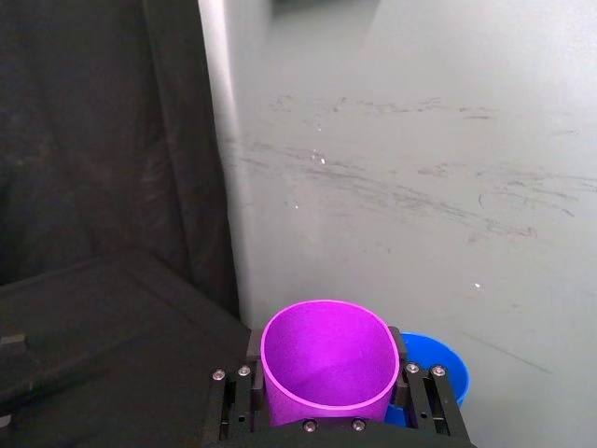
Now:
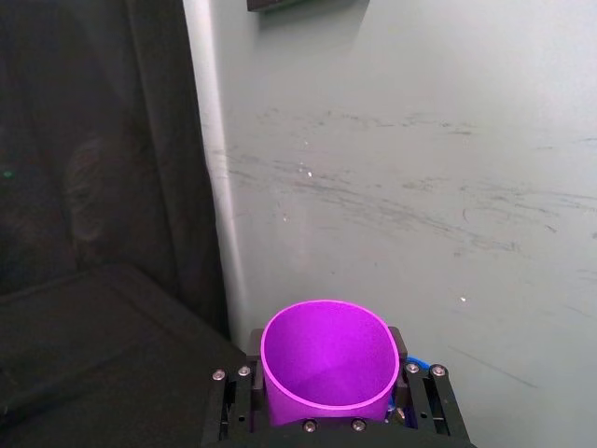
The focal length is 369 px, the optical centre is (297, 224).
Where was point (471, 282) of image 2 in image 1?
[486, 268]
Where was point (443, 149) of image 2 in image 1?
[460, 134]
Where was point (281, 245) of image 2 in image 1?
[292, 233]
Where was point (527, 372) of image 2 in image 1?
[541, 358]
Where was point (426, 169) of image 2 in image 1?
[442, 154]
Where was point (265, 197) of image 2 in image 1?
[277, 185]
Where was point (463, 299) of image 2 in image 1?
[477, 285]
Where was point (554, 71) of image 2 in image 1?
[577, 52]
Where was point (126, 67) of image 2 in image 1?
[140, 54]
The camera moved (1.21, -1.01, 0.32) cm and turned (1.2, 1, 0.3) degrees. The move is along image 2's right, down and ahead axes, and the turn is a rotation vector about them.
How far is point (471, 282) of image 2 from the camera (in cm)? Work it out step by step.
Match in image 1: (486, 268)
Lens distortion: small
Corrected for the turn = (486, 268) rotated by (-1.2, -1, -0.3) degrees = (479, 274)
Disparity in x = 479 - 471 = 8 px, too small to triangulate
Depth by eye ≈ 51.2 cm
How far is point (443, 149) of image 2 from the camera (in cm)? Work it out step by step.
Match in image 1: (460, 134)
Lens distortion: small
Corrected for the turn = (460, 134) rotated by (-1.2, -1, -0.3) degrees = (451, 142)
Disparity in x = 451 - 443 = 8 px, too small to triangulate
Depth by eye ≈ 49.2 cm
